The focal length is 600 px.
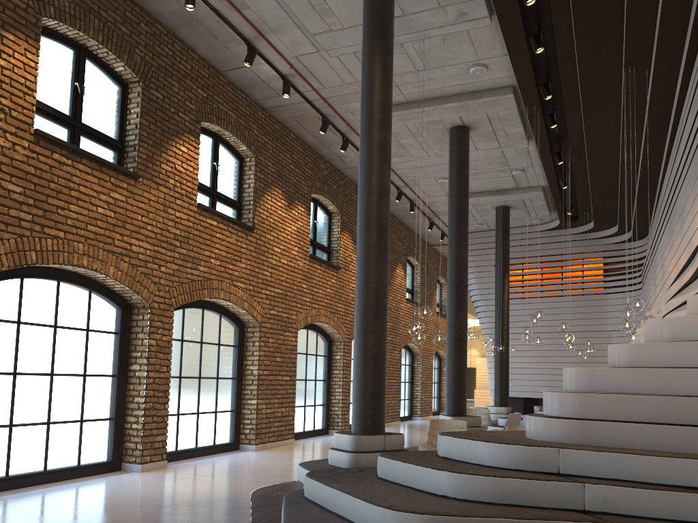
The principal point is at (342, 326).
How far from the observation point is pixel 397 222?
58.8ft

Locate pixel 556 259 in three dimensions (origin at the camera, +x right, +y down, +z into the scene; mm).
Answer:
(6437, -2002, 18031)

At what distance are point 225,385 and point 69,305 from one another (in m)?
3.55

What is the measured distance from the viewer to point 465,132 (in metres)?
11.0

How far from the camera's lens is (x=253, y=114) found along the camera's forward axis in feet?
34.7

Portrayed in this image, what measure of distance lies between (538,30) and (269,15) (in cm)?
360

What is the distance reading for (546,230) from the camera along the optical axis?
1812 cm

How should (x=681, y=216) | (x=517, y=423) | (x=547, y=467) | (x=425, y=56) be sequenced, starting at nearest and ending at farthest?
(x=547, y=467)
(x=681, y=216)
(x=425, y=56)
(x=517, y=423)

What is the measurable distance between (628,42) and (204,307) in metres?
7.00

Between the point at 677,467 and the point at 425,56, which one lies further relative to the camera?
the point at 425,56

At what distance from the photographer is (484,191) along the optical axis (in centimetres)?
1519

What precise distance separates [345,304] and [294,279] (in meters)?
2.62

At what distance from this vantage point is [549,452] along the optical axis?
385 cm

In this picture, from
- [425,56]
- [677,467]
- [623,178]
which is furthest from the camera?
[623,178]

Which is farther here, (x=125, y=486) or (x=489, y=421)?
(x=489, y=421)

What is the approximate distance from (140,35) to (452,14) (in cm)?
410

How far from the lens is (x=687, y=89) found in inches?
311

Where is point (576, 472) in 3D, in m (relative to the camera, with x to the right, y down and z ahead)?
(1.47, 0.91, 3.77)

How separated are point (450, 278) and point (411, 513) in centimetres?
780

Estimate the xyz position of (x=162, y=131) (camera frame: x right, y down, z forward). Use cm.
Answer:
(-250, -271, 836)

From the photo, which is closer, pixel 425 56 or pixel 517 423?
pixel 425 56

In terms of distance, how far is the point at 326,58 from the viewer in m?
9.11

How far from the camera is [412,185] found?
14924mm
